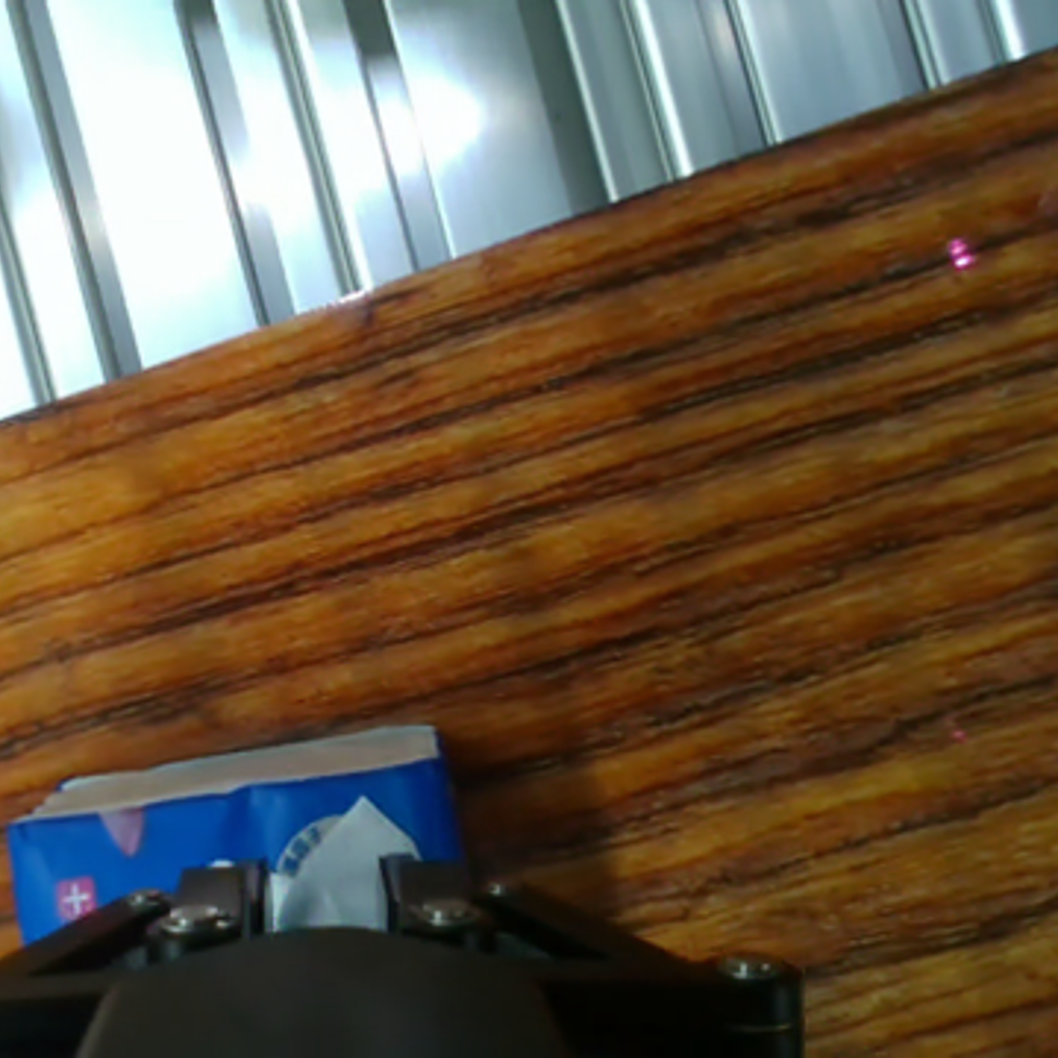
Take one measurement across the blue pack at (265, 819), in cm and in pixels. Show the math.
Physical size: about 9.2 cm
Endpoints: (12, 867), (448, 786)
Size in pixels = sqrt((448 - 12)^2 + (867 - 786)^2) = 443 px
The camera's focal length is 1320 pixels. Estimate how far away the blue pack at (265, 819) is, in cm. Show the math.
Depth = focal length * physical size / size in pixels = 1320 * 9.2 / 443 = 27.4 cm
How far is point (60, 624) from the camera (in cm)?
32.2
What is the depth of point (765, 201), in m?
0.310
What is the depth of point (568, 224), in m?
0.314
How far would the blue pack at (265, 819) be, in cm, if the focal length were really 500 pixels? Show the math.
Depth = focal length * physical size / size in pixels = 500 * 9.2 / 443 = 10.4 cm
